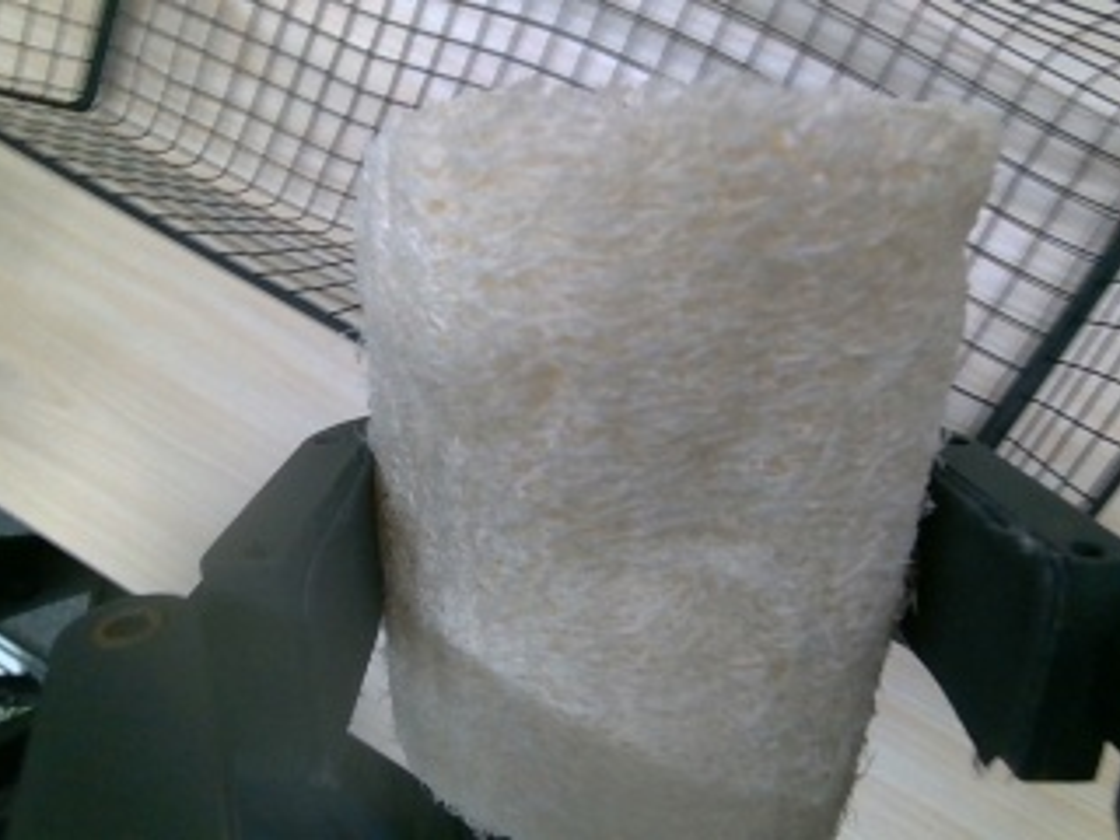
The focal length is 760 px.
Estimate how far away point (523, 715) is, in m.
0.077
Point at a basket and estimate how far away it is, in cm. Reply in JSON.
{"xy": [1083, 264], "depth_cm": 22.4}
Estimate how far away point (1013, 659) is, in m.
0.071
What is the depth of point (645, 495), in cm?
6.8
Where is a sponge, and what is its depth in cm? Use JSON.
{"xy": [663, 435], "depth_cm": 6.6}
